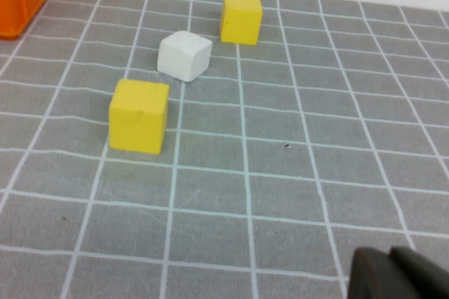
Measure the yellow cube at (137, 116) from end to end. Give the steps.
True size ≈ 4.9 cm
Opposite edges: (133, 151), (142, 81)
Size in the image = sqrt((142 - 133)^2 + (151 - 81)^2) = 71 px
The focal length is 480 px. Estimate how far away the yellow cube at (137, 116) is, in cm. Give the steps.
Depth = focal length * true size / size in the image = 480 * 4.9 / 71 = 33.1 cm
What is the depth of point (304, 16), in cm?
53.7
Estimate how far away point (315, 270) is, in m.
0.27
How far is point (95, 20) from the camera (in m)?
0.48
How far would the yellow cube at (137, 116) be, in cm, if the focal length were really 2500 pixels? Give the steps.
Depth = focal length * true size / size in the image = 2500 * 4.9 / 71 = 172.5 cm
